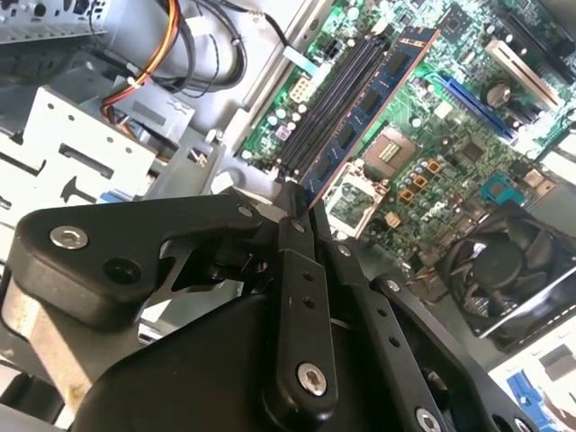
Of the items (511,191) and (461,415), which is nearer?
(461,415)

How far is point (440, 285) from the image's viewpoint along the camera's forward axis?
0.353m

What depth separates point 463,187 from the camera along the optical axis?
36.2cm

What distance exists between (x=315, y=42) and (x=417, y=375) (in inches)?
11.07

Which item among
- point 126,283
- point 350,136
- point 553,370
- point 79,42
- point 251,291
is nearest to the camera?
point 126,283

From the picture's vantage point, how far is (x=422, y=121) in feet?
1.072

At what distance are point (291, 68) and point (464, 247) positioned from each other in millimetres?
226

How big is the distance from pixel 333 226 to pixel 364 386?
28.0cm

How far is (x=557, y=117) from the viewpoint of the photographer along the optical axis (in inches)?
12.83

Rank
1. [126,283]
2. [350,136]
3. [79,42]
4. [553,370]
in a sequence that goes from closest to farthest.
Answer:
1. [126,283]
2. [350,136]
3. [79,42]
4. [553,370]

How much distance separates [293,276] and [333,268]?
0.081ft

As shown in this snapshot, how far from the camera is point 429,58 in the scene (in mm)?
299

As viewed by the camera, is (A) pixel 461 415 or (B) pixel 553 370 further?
(B) pixel 553 370

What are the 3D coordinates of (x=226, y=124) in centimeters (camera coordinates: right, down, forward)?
(-5.8, -8.6, 33.8)

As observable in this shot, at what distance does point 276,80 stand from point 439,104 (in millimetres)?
148

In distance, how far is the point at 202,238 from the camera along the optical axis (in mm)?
94

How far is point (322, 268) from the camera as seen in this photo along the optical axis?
0.099 metres

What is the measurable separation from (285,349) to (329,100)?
278mm

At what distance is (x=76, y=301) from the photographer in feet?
0.206

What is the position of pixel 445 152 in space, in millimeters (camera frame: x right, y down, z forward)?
(152, -61, 342)

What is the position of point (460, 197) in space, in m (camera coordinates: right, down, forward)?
(0.176, -0.018, 0.361)

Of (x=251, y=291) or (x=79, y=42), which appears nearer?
(x=251, y=291)

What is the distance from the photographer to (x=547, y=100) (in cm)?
30.4
